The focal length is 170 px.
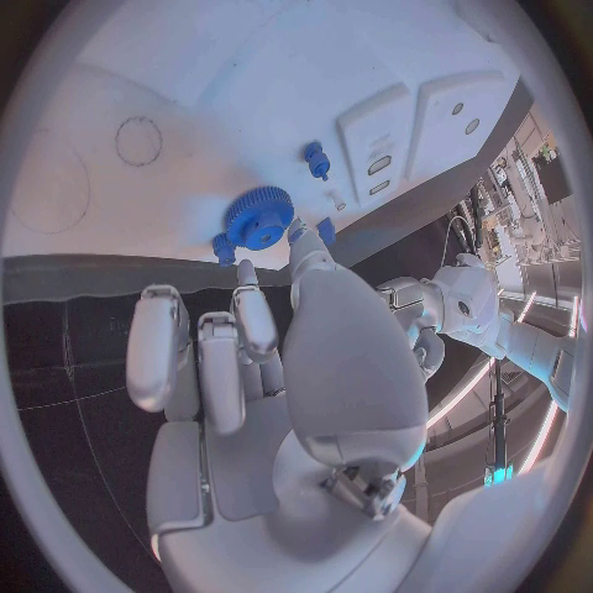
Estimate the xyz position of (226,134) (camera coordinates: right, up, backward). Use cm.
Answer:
(-3.3, 6.7, -6.7)

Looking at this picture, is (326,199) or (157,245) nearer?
(157,245)

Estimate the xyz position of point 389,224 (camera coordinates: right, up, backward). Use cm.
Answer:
(21.0, 12.2, -30.6)

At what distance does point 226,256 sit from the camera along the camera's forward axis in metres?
0.140

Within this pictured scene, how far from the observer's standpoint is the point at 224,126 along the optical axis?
6.3 cm

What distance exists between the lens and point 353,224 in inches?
9.68

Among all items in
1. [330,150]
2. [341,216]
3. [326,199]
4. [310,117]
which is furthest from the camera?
[341,216]

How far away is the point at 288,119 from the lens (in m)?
0.072

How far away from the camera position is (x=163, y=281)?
0.546 ft

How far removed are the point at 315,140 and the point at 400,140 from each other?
0.079m

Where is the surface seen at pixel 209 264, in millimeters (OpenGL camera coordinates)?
(-103, 31, -195)

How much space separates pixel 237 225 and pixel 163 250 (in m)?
0.075

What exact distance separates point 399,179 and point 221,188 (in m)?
0.191

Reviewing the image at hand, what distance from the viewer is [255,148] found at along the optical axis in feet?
0.269

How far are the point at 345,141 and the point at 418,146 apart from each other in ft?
0.275

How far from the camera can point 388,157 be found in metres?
0.112

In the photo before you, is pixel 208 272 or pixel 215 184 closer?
pixel 215 184

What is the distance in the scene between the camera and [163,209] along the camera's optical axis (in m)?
0.086

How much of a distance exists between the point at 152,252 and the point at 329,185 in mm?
169

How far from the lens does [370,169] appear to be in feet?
0.402

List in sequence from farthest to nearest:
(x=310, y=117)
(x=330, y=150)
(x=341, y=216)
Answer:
(x=341, y=216), (x=330, y=150), (x=310, y=117)

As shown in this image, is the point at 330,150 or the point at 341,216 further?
the point at 341,216

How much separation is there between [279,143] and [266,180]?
28mm
